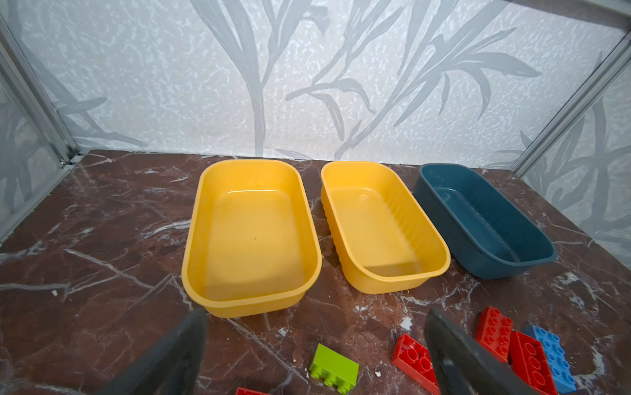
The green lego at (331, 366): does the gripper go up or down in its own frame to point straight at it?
down
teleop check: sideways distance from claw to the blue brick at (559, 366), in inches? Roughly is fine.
13 right
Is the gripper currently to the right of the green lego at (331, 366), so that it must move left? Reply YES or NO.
NO
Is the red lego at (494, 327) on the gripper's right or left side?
right
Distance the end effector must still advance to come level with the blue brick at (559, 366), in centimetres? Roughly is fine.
10
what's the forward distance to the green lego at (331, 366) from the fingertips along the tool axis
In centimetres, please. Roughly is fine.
7
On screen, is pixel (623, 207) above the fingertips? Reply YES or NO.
YES
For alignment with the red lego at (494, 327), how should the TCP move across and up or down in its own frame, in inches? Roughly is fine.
10 right and 8 down
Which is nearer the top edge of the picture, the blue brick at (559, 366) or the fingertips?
the fingertips
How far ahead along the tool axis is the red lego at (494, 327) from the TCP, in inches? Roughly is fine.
5
